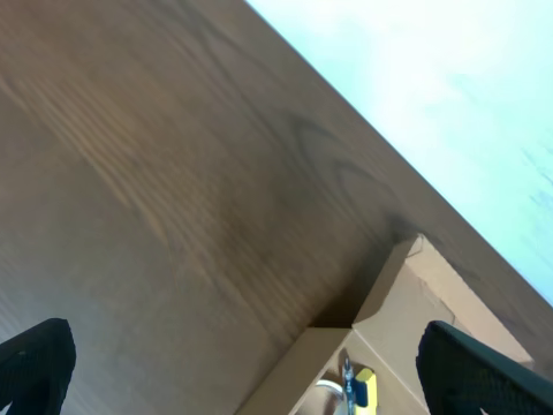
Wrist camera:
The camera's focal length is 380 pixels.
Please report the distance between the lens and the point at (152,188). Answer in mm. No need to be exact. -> 431 mm
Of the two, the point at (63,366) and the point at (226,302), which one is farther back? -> the point at (226,302)
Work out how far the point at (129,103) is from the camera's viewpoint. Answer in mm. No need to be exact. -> 447 mm
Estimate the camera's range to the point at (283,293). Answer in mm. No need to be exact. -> 462 mm
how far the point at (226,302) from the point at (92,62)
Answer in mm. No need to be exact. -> 335 mm
